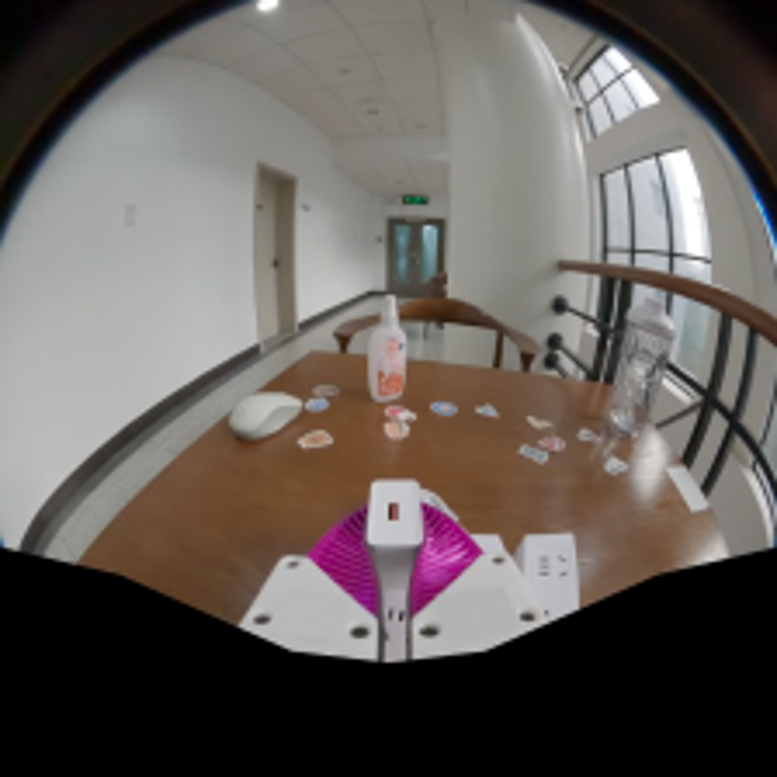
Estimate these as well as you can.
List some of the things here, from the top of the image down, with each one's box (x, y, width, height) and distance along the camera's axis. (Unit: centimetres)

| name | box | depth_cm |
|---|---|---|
| white spray bottle | [368, 295, 38, 107] | 41.1 |
| brown wooden chair | [333, 298, 208, 73] | 109.0 |
| white computer mouse | [229, 392, 73, 49] | 33.7 |
| small sticker | [385, 406, 31, 17] | 41.6 |
| small sticker | [385, 420, 24, 21] | 38.3 |
| small sticker | [298, 430, 35, 21] | 35.6 |
| small sticker | [517, 444, 31, 21] | 32.4 |
| small sticker | [604, 458, 24, 17] | 29.3 |
| white power strip | [513, 534, 66, 87] | 16.0 |

